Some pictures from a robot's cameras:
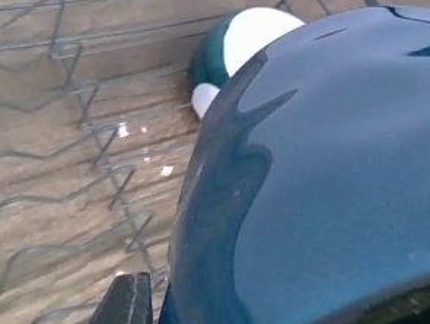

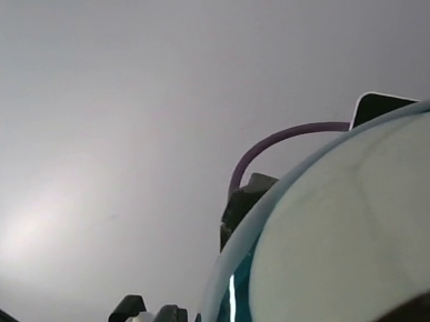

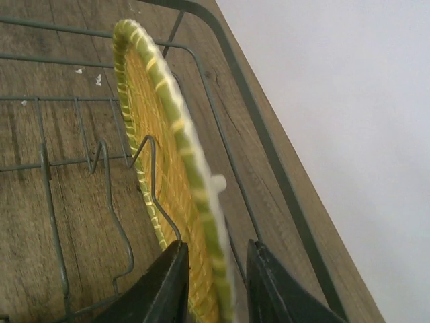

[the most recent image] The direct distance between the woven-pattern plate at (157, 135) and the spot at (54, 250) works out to 12.5cm.
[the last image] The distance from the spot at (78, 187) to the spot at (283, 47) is 31.0cm.
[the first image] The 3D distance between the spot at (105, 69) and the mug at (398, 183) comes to 40.3cm.
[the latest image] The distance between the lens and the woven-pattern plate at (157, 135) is 14.9cm.
